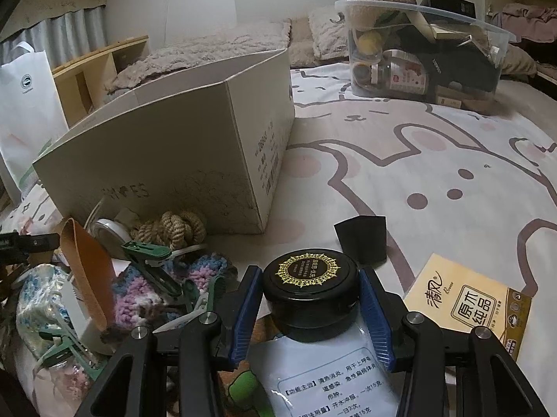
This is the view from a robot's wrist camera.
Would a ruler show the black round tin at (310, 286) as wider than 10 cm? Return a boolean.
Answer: false
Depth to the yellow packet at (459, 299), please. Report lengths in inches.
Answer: Estimated at 3.9 in.
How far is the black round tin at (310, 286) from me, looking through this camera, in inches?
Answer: It's about 4.1 in away.
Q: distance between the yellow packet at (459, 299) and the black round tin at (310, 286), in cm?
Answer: roughly 7.6 cm
